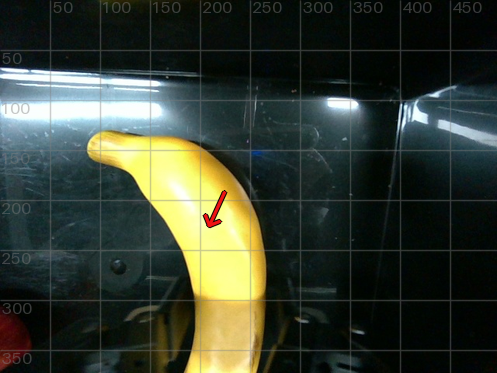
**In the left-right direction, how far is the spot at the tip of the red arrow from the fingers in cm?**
Left 0.7 cm.

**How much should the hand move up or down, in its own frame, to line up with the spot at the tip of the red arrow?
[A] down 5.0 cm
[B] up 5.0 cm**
[B]

